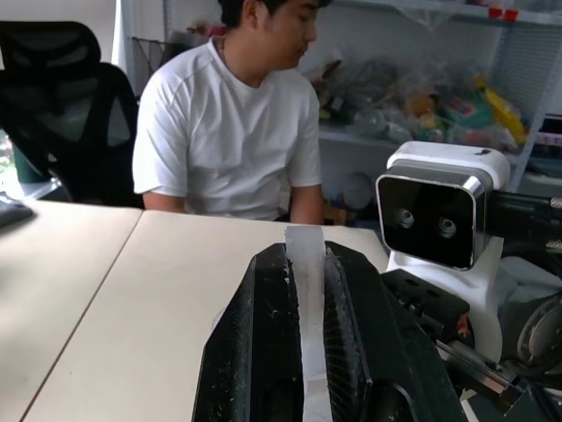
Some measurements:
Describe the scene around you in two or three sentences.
A person sits behind a pale table with their head turned to the side. My dark gripper jaws reach up from the bottom of the view with a pale, translucent strip between them, and a device with a pair of lenses stands to the right. Behind the person are cluttered shelves, and there is an empty chair on the left.

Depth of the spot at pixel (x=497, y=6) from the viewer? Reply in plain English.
The distance from the camera to the spot at pixel (x=497, y=6) is 144.7 cm.

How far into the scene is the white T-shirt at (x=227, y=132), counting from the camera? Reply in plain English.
The camera sees the white T-shirt at (x=227, y=132) at a depth of 87.8 cm.

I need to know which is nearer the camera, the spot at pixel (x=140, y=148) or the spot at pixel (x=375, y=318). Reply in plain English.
Of the spot at pixel (x=140, y=148) and the spot at pixel (x=375, y=318), the one in front from the camera's view is the spot at pixel (x=375, y=318).

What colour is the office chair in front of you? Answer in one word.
Black

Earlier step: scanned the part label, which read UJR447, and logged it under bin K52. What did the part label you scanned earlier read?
It read UJR447.

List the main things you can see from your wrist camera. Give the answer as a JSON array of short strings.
["person", "office chair", "table", "shelves", "plastic bags", "black gripper", "white device with two lenses"]

